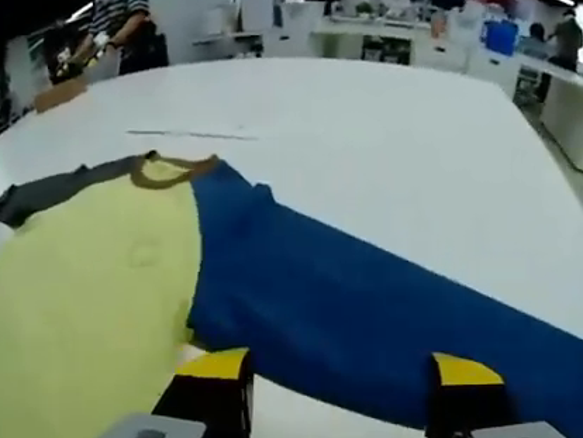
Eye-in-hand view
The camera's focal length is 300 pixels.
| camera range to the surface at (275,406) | 6 in |
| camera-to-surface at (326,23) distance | 83 in |
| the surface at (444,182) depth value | 12 in |
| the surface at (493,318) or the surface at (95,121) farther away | the surface at (95,121) |
